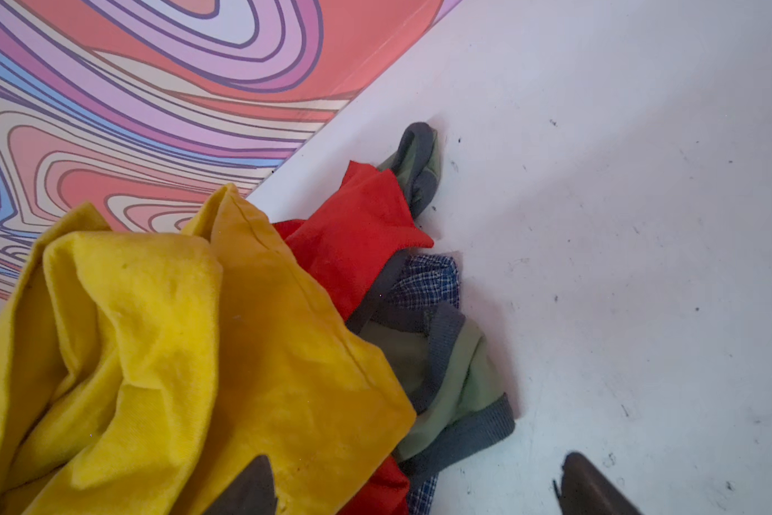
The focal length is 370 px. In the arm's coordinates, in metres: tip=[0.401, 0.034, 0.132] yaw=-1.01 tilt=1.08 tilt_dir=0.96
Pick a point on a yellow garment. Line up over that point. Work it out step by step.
Yellow garment: at (115, 483)
Where the gripper would land: (552, 473)
Error right in the image ≈ -0.122 m
Error up in the image ≈ -0.002 m
Image right, in the arm's axes = (cos(yaw), sin(yaw)) = (cos(-1.01), sin(-1.01)) = (0.532, -0.847)
Image up, in the arm's axes = (-sin(yaw), cos(yaw)) = (0.847, 0.532)
Move = error right × image right + error up × image up = -0.122 × (0.532, -0.847) + (-0.002) × (0.847, 0.532) = (-0.067, 0.102) m
Goal = tip + move = (0.401, 0.034) + (-0.067, 0.102) = (0.334, 0.136) m
Length of the move = √((-0.067)² + 0.102²) = 0.122 m
Lined up before the move (within 0.02 m)? 0.122 ≥ 0.02, so no
